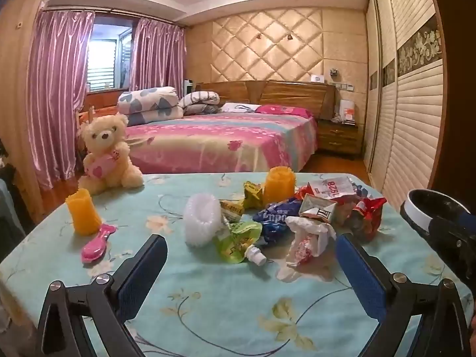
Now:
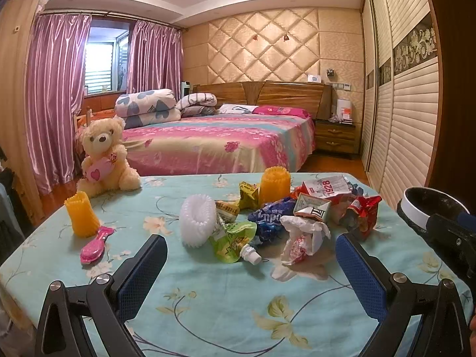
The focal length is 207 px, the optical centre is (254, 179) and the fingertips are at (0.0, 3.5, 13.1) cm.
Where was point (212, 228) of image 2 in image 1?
[216, 227]
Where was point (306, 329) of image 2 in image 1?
[311, 331]
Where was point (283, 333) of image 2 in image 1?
[288, 335]
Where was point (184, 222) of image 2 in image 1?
[188, 221]
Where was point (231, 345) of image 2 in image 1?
[236, 347]
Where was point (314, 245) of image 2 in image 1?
[319, 247]
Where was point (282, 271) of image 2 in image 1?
[287, 272]
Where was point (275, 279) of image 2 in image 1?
[280, 280]
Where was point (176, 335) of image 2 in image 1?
[179, 336]
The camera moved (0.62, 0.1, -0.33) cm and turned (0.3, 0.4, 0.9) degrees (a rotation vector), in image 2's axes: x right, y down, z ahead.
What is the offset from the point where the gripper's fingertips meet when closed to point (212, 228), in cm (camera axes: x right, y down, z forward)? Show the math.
Same point in image 1: (216, 227)
Lens distortion: small
Without the rotation = (216, 227) rotated by (-0.3, -0.4, -0.9) degrees = (215, 229)
Shift in x = 215 - 212 = 3 px, too small to triangulate
Estimated depth: about 29.5 cm
Right of the camera: about -6.2 cm
Down from the camera: about 7.2 cm
From the fingertips = (right, down, depth) - fingertips = (-6.2, 7.2, 29.5) - (0.0, 3.5, 13.1) = (-6.2, 3.7, 16.4) cm
If I closed now, would that point be between the fingertips? no
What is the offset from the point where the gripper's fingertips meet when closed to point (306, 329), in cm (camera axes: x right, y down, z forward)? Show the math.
Same point in image 1: (311, 331)
Lens distortion: too large to triangulate
Estimated depth: about 17.0 cm
Right of the camera: about 5.5 cm
Down from the camera: about 15.8 cm
From the fingertips = (right, down, depth) - fingertips = (5.5, 15.8, 17.0) - (0.0, 3.5, 13.1) = (5.5, 12.3, 3.9) cm
If I closed now, would that point be between the fingertips? no
